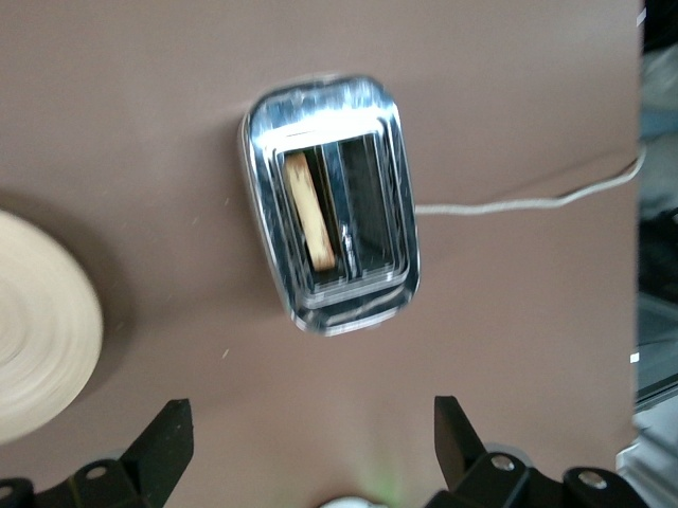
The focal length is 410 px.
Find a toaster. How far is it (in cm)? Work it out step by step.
Location: (323, 308)
Edges: (310, 79), (355, 329)
Size in the image = √((355 − 310)² + (329 − 79)²) = 254 px
Real size ≈ 24.9 cm
Distance = focal length × real size / size in the image = 410 × 24.9 / 254 = 40.2 cm
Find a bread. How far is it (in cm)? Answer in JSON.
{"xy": [309, 223], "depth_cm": 39.4}
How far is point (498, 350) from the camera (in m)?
0.729
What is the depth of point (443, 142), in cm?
60.3
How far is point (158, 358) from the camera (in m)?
0.567
